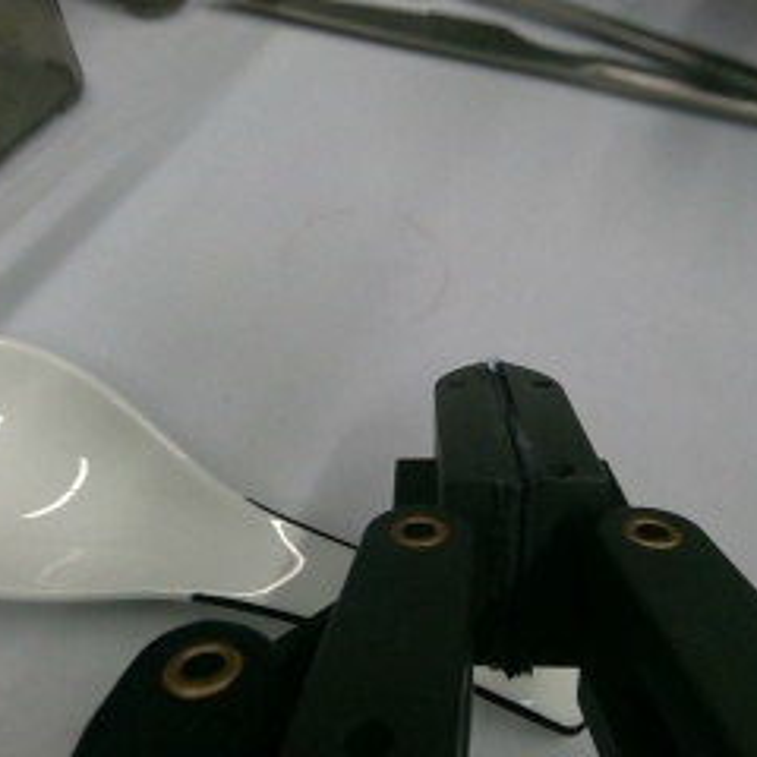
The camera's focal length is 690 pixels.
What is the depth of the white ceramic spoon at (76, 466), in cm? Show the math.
True span ≈ 4.1 cm
Edge pixels: (66, 600), (84, 370)
Span in the image = √((84 - 66)² + (600 - 370)²) = 231 px
Distance from the camera = focal length × true span / span in the image = 690 × 4.1 / 231 = 12.2 cm
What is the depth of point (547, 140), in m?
0.195
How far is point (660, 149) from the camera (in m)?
0.198
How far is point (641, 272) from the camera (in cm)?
17.2
